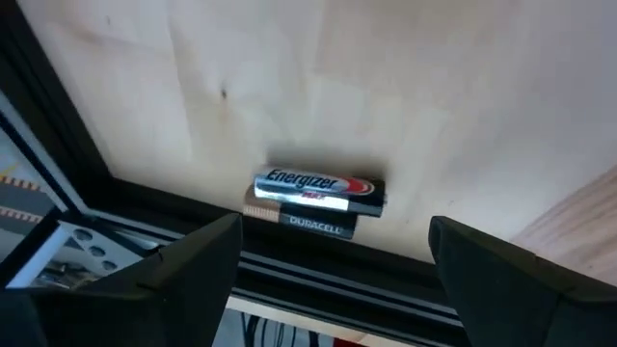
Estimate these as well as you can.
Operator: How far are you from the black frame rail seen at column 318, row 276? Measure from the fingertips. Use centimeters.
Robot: 5.8cm.
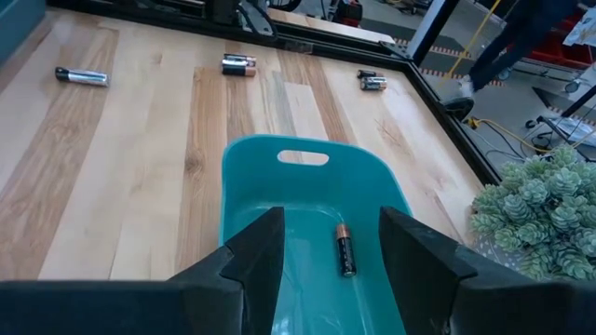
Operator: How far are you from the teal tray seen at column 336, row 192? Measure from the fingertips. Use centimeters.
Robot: 19.3cm.
